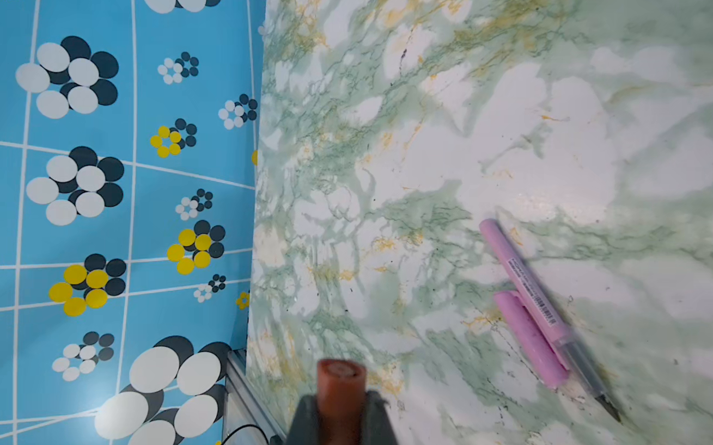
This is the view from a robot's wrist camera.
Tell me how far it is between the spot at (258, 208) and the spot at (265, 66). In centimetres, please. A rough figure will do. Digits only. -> 21
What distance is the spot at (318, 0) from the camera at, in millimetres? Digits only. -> 431
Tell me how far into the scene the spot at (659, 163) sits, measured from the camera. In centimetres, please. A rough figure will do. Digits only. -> 19
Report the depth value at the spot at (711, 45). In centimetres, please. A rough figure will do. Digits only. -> 17
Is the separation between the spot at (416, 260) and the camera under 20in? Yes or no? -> yes
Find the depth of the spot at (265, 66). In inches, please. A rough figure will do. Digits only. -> 22
